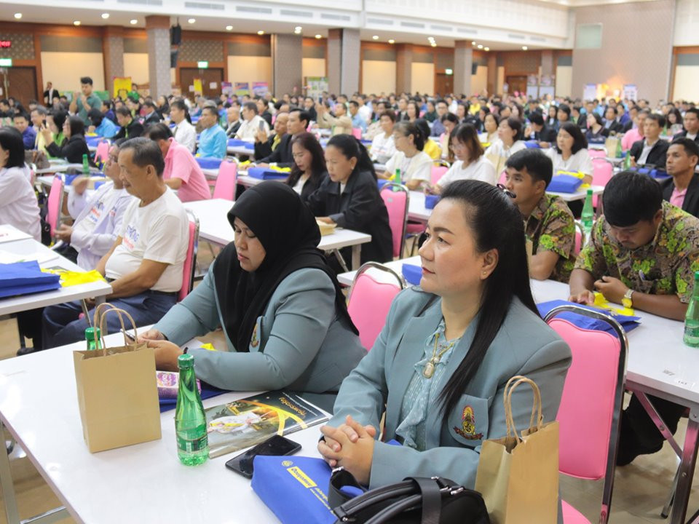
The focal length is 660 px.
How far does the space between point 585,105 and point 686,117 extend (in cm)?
1226

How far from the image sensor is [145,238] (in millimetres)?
3219

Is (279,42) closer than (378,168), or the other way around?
(378,168)

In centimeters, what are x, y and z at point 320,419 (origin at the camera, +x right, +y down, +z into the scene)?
(-8, 42, 176)

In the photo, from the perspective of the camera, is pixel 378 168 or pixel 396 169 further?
pixel 378 168

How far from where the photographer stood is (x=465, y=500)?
1150 millimetres

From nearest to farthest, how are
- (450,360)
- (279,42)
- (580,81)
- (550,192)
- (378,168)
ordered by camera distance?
(450,360)
(550,192)
(378,168)
(279,42)
(580,81)

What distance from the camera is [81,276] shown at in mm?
3031

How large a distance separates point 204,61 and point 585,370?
77.6ft

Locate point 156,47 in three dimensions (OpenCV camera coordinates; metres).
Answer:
(-5.24, -5.83, 17.97)

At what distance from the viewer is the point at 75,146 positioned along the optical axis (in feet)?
24.0

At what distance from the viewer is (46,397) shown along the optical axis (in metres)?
1.90

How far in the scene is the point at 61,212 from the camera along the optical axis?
5090 mm

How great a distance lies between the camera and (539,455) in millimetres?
1182

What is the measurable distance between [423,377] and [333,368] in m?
0.46

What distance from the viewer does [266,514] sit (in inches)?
53.8

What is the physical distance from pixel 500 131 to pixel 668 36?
22714 mm

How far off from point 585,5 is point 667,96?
5.17 meters

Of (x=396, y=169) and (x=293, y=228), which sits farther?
(x=396, y=169)

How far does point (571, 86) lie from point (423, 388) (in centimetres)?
3067

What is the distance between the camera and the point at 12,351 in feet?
13.7

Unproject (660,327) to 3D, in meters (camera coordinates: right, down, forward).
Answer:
(1.16, 0.24, 2.47)

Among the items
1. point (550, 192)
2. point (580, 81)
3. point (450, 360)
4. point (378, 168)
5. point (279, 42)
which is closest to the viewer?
point (450, 360)
